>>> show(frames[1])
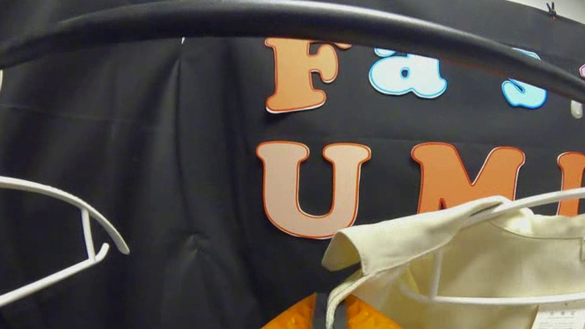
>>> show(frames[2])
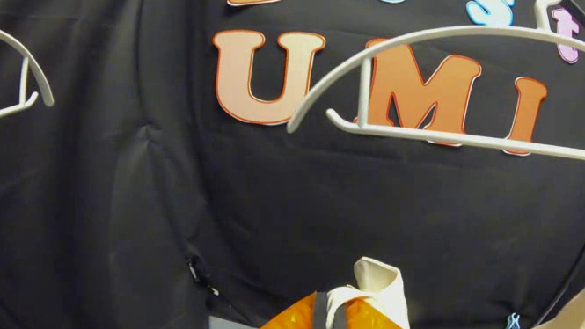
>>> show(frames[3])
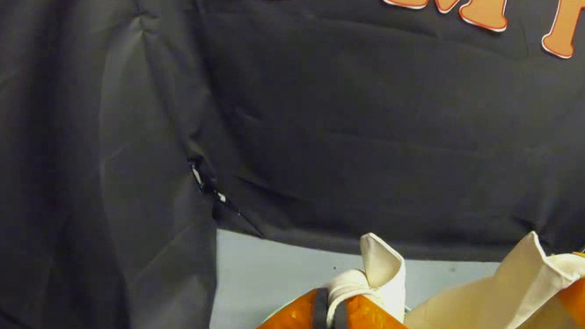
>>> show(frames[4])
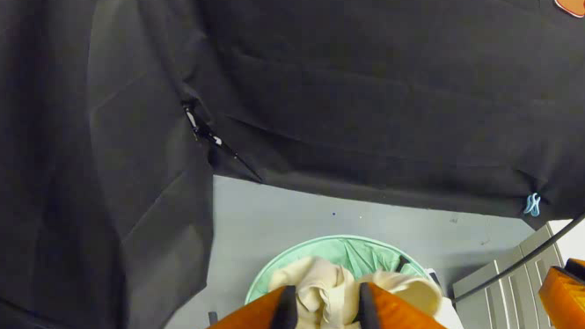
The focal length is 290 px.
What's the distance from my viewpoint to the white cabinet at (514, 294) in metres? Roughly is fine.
0.49 m
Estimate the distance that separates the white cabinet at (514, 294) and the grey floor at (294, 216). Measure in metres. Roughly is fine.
0.83 m
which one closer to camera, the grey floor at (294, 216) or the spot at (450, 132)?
the spot at (450, 132)
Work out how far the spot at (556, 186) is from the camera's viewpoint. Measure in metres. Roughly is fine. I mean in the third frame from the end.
0.74 m
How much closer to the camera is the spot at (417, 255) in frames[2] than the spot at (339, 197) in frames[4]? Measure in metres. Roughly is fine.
0.27 m
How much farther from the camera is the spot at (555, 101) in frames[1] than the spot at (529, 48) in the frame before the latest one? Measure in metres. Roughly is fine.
0.11 m
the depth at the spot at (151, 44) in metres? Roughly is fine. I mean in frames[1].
0.71 m
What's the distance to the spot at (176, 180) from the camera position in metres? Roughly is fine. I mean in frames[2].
0.88 m
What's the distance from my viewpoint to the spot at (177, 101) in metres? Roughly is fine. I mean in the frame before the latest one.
0.77 m
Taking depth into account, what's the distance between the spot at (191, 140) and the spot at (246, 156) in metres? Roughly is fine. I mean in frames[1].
0.21 m
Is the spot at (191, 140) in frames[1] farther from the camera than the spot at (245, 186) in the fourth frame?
no
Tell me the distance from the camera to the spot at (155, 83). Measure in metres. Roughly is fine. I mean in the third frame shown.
0.71 m
